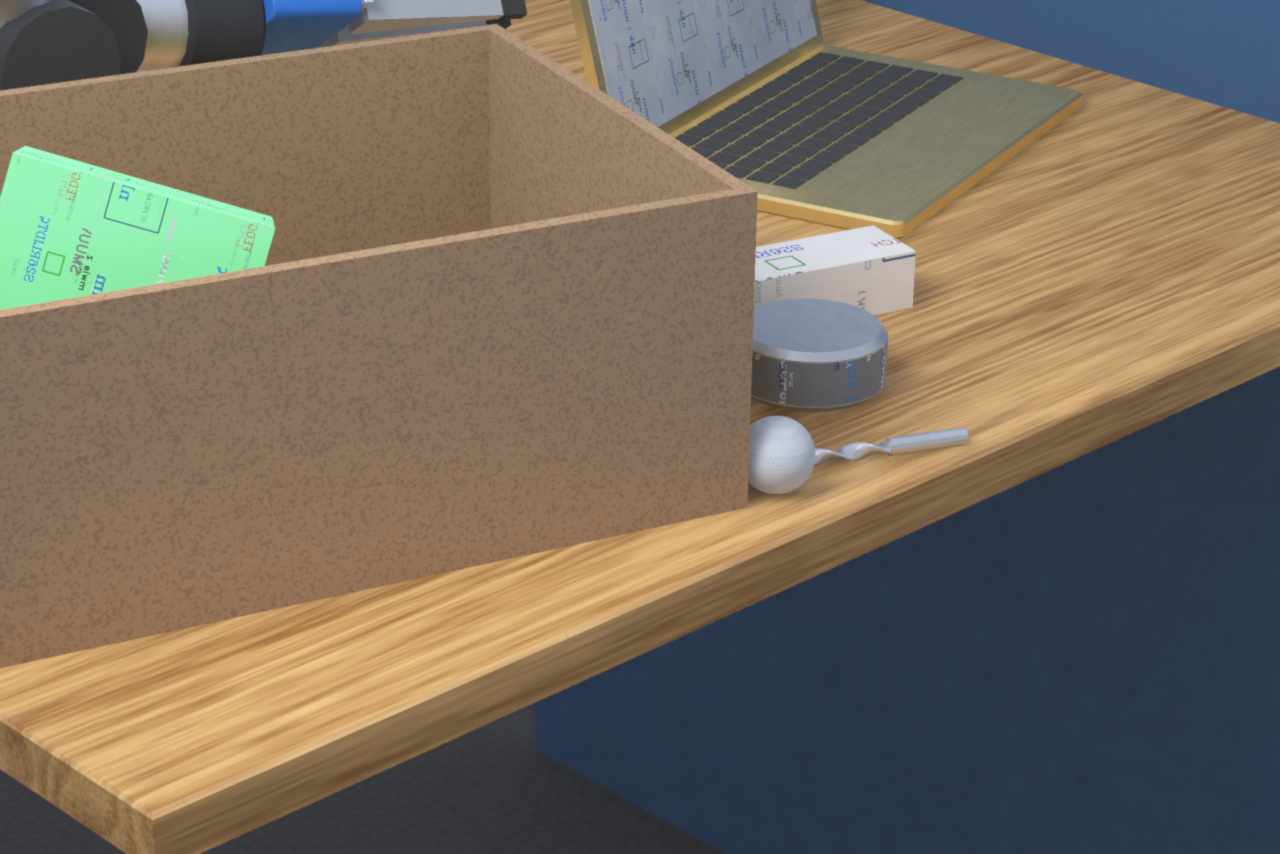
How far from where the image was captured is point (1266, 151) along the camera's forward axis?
2091 millimetres

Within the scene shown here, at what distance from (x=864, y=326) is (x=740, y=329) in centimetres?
18.8

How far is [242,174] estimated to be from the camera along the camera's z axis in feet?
5.599

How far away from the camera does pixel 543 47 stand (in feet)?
7.465

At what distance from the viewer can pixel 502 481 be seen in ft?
4.942

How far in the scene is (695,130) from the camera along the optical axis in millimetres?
2072

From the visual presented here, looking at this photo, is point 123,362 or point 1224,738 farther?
point 1224,738

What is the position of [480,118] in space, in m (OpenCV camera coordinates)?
(-0.090, -0.174, 1.762)

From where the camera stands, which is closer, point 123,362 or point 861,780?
point 123,362

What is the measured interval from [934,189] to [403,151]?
394 millimetres

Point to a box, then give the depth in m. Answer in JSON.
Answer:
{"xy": [112, 232], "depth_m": 1.435}

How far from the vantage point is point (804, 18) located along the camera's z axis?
2.228 metres

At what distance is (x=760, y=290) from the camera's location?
1769 millimetres

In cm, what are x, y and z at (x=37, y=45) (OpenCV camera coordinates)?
(-33.6, -21.3, 174.2)

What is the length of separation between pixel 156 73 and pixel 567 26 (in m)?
0.699

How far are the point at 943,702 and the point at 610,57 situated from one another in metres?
0.760

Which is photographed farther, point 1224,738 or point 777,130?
point 1224,738

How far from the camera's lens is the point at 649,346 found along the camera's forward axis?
4.975ft

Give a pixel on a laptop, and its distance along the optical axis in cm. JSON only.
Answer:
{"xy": [811, 107], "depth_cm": 212.0}
